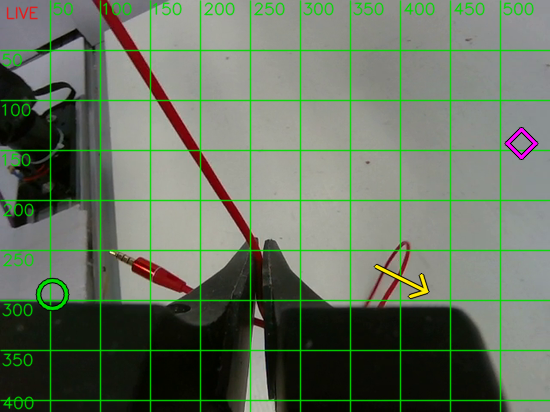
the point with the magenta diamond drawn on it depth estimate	0.329 m
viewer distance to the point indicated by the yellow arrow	0.292 m
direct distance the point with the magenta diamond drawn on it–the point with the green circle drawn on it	0.538 m
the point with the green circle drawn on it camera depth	0.393 m
